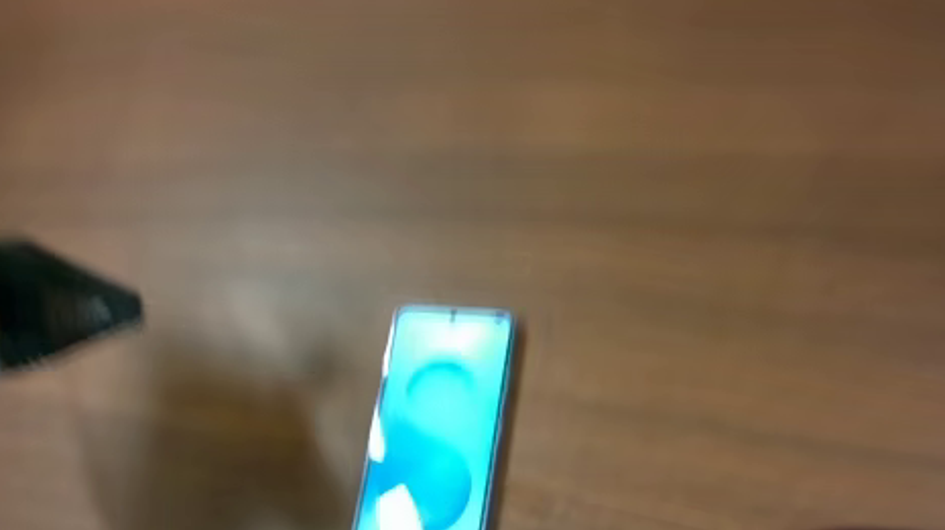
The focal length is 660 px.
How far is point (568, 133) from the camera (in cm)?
37.3
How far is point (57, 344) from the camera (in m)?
0.29
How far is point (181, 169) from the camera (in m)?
0.45
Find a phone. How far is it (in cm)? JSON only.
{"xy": [448, 360], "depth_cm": 34.7}
